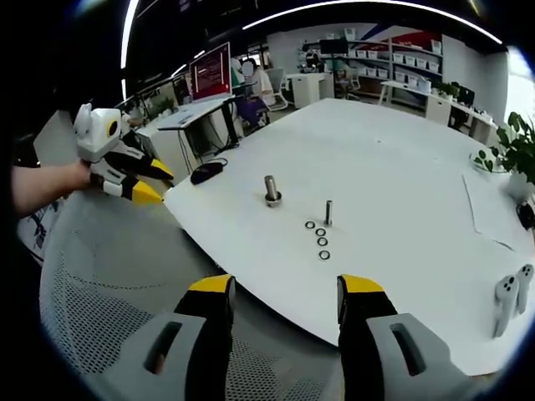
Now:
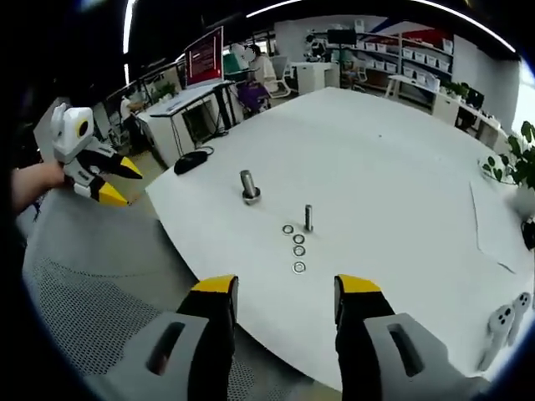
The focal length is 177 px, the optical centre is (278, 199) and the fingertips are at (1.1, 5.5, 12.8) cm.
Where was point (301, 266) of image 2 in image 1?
[325, 254]
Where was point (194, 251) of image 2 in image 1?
[223, 253]
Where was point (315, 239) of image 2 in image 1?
[336, 231]
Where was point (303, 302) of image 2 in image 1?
[330, 285]
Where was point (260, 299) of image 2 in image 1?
[291, 286]
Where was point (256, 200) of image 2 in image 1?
[277, 202]
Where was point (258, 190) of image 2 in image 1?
[279, 194]
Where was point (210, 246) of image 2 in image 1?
[238, 245]
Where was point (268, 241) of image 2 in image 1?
[292, 237]
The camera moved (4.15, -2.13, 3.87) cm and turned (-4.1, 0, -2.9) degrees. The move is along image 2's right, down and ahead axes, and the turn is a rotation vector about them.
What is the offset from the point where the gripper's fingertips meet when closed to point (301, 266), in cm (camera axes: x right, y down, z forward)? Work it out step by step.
Match in image 1: (325, 254)
Lens distortion: small
Without the rotation = (325, 254) rotated by (4.1, 0, 2.9) degrees = (322, 243)
Parallax in y = 243 − 266 = -23 px
Pixels from centre = 243 − 199 = 44 px
Depth = (focal length × move down − pixels from centre × move ahead) / parallax = (177 × (-2.13) − 44 × 3.87) / (-23) = (-377.01 − 170.28) / (-23) = -547.29 / (-23) = 23.8 cm
Right of the camera ≈ 3.2 cm
Down from the camera ≈ 9.6 cm
Offset = (right, down, depth) − fingertips = (3.2, 9.6, 23.8) − (1.1, 5.5, 12.8) = (2.1, 4.1, 11.0) cm
Between the fingers? no
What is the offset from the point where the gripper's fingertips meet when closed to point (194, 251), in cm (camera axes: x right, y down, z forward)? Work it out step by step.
Match in image 1: (223, 253)
Lens distortion: too large to triangulate
Depth by eye ≈ 27.6 cm
Right of the camera ≈ -14.7 cm
Down from the camera ≈ 9.0 cm
Offset = (right, down, depth) − fingertips = (-14.7, 9.0, 27.6) − (1.1, 5.5, 12.8) = (-15.8, 3.5, 14.8) cm
Between the fingers? no
